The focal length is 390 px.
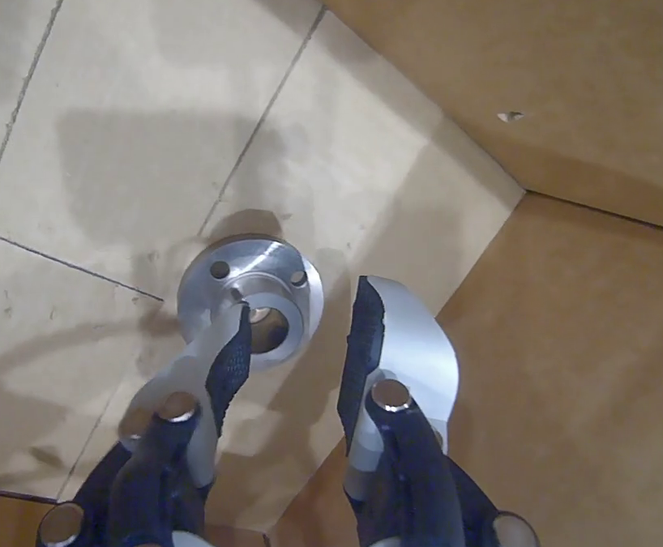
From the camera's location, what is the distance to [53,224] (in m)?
0.116

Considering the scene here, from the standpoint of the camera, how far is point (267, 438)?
17.8 cm

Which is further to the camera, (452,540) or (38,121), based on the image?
(38,121)

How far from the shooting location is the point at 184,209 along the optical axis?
0.129m

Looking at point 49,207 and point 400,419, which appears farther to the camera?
point 49,207

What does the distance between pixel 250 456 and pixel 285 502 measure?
0.148 feet

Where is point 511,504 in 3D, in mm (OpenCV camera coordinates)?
(60, 76, 124)

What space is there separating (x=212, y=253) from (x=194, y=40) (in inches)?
2.49

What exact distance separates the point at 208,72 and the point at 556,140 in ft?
0.338

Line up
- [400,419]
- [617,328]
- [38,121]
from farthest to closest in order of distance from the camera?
[617,328]
[38,121]
[400,419]

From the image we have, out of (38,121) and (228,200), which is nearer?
(38,121)

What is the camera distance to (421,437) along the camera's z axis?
79mm

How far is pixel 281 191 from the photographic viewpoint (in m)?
0.139

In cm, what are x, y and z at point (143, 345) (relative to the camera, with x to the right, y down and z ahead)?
(-7.3, 2.7, 14.1)

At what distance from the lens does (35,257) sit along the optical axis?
0.116 meters

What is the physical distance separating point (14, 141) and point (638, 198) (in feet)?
0.594

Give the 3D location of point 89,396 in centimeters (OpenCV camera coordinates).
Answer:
(-9.6, 4.8, 14.0)

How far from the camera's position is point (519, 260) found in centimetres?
16.6

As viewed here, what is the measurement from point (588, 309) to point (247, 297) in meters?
0.117

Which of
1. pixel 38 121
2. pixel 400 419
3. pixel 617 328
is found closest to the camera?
pixel 400 419

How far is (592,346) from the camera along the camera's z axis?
12.9 cm

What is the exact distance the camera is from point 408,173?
153 millimetres

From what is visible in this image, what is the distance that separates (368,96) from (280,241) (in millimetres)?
57
